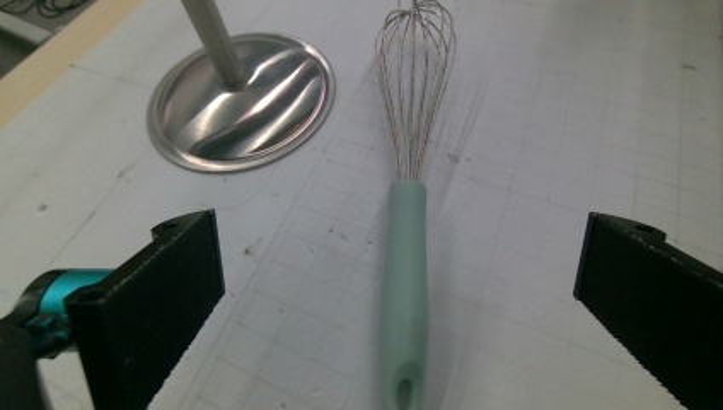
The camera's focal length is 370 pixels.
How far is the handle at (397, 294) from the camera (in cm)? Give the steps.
True size ≈ 2.4 cm
Endpoints: (381, 294), (427, 294)
Apparent size = 427 - 381 = 46 px
Depth = focal length × true size / apparent size = 370 × 2.4 / 46 = 19.3 cm
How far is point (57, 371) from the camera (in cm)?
20.2
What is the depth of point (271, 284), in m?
0.217
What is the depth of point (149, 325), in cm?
6.4
